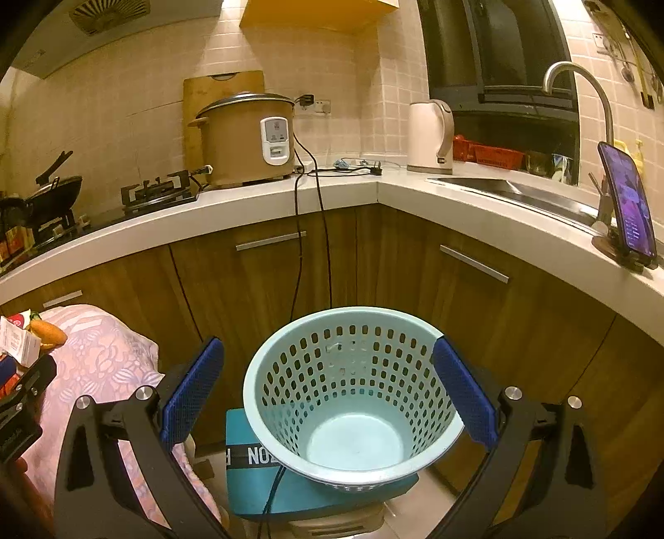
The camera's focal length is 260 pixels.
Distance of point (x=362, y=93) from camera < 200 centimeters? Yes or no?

yes

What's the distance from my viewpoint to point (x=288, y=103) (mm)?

approx. 556 millimeters

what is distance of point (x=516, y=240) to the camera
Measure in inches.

approx. 10.8 inches

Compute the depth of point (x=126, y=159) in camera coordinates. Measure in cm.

approx. 67.3 centimeters

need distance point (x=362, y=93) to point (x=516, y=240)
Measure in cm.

approx. 100.9 centimeters

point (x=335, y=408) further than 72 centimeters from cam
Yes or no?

no

